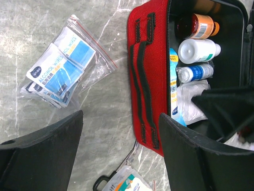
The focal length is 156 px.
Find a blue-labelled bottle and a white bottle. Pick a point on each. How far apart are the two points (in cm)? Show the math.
Blue-labelled bottle: pixel (194, 73), depth: about 29.8 cm
White bottle: pixel (196, 49), depth: about 27.9 cm
Offset across the image: about 4.1 cm
Depth offset = 29.8 - 27.9 = 1.9 cm
Distance = sqrt(offset across the image^2 + depth offset^2) = sqrt(4.1^2 + 1.9^2) = 4.5 cm
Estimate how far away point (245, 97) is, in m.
0.20
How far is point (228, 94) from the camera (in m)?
0.22
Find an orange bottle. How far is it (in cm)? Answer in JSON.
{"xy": [198, 26], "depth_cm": 27.0}
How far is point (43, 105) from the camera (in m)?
0.20
